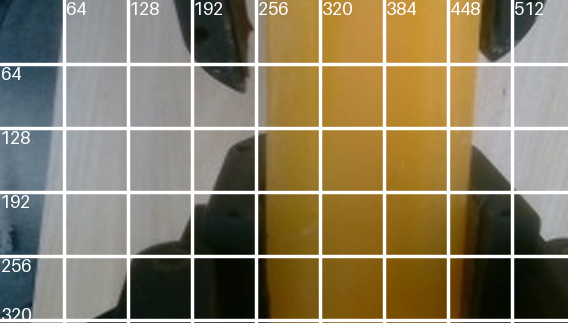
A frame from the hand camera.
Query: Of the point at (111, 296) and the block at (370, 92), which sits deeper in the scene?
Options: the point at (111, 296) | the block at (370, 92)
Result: the point at (111, 296)
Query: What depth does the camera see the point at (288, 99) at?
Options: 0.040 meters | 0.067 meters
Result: 0.067 meters
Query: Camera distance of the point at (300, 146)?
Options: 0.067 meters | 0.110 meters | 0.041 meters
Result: 0.067 meters
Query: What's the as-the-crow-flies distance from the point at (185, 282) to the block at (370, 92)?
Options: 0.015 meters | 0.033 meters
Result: 0.033 meters
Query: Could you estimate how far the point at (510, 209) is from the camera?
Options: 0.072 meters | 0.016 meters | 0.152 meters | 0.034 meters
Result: 0.072 meters
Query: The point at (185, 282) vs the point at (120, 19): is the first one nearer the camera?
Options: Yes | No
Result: Yes
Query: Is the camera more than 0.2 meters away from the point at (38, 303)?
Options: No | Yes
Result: Yes
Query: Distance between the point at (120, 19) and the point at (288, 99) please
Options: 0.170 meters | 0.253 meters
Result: 0.170 meters
